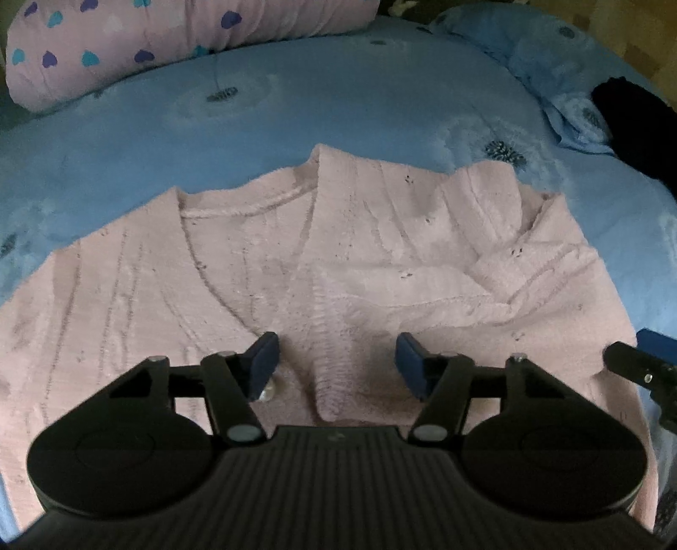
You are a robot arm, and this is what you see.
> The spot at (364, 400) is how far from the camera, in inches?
Approximately 5.8 in.
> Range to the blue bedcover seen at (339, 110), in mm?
345 mm.
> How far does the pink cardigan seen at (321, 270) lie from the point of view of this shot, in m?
Depth: 0.177 m.
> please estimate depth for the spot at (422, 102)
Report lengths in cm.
36.0 cm or so.
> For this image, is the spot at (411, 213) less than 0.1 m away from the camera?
No.
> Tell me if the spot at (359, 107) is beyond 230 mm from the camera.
Yes.
